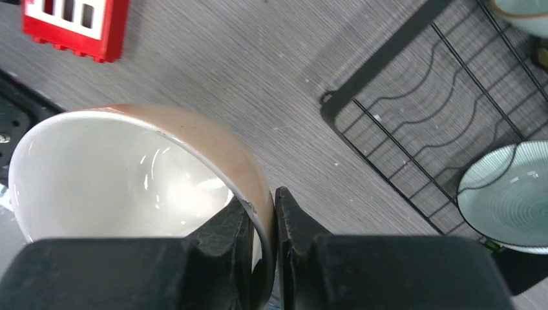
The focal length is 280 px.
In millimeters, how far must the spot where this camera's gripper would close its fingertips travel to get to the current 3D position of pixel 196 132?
62

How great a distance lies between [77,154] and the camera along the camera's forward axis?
12.6 centimetres

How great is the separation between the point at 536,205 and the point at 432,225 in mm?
98

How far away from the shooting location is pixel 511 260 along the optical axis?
12.42 inches

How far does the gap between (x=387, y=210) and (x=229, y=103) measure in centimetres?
21.8

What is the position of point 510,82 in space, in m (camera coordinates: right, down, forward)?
(0.244, -0.077, 0.281)

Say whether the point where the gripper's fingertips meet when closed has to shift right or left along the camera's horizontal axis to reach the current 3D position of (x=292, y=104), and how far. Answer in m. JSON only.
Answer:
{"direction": "right", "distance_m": 0.025}

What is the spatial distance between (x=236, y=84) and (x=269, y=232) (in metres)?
0.200

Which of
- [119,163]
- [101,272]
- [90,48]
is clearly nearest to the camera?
[101,272]

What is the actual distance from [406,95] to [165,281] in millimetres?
301

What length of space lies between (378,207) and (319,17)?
216 mm

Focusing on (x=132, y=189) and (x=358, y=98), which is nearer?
(x=132, y=189)

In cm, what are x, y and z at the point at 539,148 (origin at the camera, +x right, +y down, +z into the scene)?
(26.4, -1.0, 27.2)

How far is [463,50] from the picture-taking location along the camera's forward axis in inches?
10.55

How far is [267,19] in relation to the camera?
253 mm

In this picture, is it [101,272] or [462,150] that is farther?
[462,150]

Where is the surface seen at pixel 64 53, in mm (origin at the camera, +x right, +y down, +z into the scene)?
(-191, -97, 256)

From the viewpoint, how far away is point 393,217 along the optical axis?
13.04 inches

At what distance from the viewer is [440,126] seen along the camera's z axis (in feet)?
0.965

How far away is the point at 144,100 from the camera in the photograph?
0.273 meters

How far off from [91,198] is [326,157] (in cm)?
22.1

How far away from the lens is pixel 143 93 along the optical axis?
0.271m

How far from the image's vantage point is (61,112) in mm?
277

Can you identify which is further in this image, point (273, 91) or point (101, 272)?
point (273, 91)

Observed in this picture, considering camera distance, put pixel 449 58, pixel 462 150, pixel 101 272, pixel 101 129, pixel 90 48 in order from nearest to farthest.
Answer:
pixel 101 272, pixel 101 129, pixel 90 48, pixel 449 58, pixel 462 150

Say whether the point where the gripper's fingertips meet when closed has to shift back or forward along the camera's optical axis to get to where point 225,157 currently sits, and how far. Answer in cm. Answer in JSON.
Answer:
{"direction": "back", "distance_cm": 5.2}

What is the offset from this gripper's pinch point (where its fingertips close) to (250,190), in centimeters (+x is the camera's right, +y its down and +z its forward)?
(-0.4, -0.7, -5.2)
